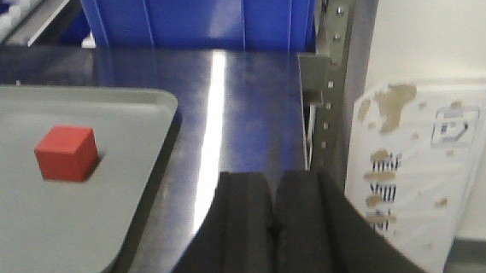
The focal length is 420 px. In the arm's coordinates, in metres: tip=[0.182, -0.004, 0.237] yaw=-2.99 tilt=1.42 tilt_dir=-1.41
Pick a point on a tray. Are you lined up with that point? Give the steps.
Tray: at (63, 229)
Spot straight below the gripper: (273, 191)
Error right in the picture ~ -0.164 m
Error up in the picture ~ 0.141 m (measured in the arm's xy plane; from this camera angle, the point appears below the landing spot)
Picture right, in the arm's axes = (cos(yaw), sin(yaw)) = (cos(-2.99), sin(-2.99)) = (-0.989, -0.151)
Picture up, in the arm's axes = (-sin(yaw), cos(yaw)) = (0.151, -0.989)
Move = error right * picture right + error up * picture up = -0.164 * (-0.989, -0.151) + 0.141 * (0.151, -0.989) = (0.183, -0.115) m
Target = tip + move = (0.182, -0.004) + (0.183, -0.115) = (0.365, -0.119) m
Length of the move = sqrt(0.183**2 + (-0.115)**2) = 0.216 m
Lined up (within 0.02 m)? 0.216 >= 0.02, so no
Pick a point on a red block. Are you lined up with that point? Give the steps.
Red block: at (67, 155)
Spot straight below the gripper: (273, 191)
Error right in the picture ~ -0.173 m
Error up in the picture ~ 0.191 m
Picture right, in the arm's axes = (cos(yaw), sin(yaw)) = (cos(-2.99), sin(-2.99)) = (-0.989, -0.151)
Picture up, in the arm's axes = (-sin(yaw), cos(yaw)) = (0.151, -0.989)
Move = error right * picture right + error up * picture up = -0.173 * (-0.989, -0.151) + 0.191 * (0.151, -0.989) = (0.200, -0.163) m
Target = tip + move = (0.182, -0.004) + (0.200, -0.163) = (0.382, -0.167) m
Length of the move = sqrt(0.200**2 + (-0.163)**2) = 0.258 m
Lined up (within 0.02 m)? 0.258 >= 0.02, so no
